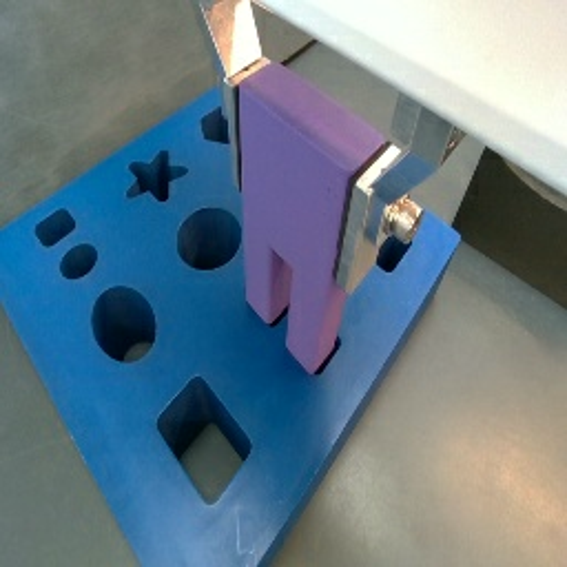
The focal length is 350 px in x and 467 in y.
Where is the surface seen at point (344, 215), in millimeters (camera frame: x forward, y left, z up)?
(121, -23, 18)

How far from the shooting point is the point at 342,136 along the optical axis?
0.118 m

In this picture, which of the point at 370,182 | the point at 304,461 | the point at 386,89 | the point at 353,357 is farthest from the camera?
the point at 386,89

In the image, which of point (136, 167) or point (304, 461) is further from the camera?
point (136, 167)

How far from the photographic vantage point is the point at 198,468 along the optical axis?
0.678 ft

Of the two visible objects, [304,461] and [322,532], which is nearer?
[304,461]

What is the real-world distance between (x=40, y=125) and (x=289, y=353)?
25.2cm

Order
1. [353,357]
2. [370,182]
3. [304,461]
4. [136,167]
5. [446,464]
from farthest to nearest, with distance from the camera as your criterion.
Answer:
[136,167]
[446,464]
[353,357]
[304,461]
[370,182]

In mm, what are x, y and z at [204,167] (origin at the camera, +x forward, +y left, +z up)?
(259, 54, 67)

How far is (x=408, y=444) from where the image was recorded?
214 millimetres

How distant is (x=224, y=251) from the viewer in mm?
263

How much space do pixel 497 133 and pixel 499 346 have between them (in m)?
0.223

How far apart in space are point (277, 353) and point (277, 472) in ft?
0.154

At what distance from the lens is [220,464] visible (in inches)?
8.18

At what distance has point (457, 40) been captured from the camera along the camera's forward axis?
0.216ft

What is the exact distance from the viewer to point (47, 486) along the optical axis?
20.1 centimetres

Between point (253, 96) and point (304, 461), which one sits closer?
point (253, 96)

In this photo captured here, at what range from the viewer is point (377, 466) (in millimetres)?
208

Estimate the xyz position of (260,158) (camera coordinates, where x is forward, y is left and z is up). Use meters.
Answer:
(0.140, 0.007, 0.039)

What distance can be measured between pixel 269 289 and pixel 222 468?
8.9 centimetres

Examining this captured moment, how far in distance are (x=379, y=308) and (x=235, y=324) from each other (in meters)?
0.084

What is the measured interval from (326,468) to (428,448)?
0.241 feet

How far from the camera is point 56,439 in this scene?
8.43 inches
